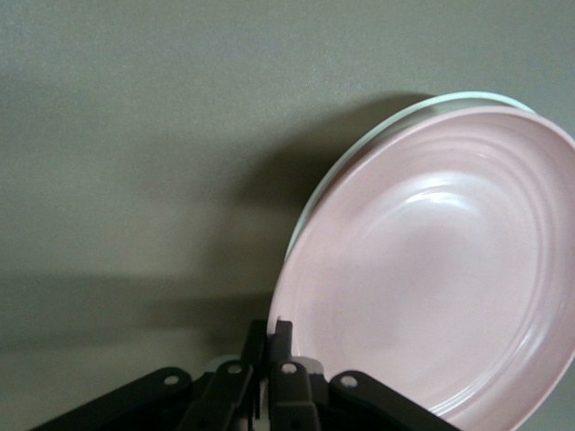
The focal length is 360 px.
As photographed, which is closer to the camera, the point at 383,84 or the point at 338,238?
the point at 338,238

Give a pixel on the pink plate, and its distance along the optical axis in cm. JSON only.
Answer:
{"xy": [440, 271], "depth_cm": 18.5}

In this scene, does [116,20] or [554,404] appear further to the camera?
[554,404]

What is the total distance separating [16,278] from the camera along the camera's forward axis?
15.3cm

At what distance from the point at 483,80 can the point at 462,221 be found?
83 millimetres

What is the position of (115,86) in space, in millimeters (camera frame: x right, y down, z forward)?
(-69, -52, 145)

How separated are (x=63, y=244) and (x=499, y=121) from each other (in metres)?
0.193

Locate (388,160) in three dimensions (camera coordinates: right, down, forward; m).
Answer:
(0.042, -0.022, 0.148)

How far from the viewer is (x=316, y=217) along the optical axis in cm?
13.6

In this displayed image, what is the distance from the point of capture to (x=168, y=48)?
0.483 feet

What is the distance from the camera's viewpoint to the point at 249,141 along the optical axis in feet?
0.548

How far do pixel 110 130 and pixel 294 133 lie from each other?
0.080 meters

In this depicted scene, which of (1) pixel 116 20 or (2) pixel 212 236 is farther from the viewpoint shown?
(2) pixel 212 236

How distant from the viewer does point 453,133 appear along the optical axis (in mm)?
152

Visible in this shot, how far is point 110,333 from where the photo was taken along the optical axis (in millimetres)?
172

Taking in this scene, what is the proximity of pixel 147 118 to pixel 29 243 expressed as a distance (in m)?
0.072

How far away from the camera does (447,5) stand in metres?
0.179

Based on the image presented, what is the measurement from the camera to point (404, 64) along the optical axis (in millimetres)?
180
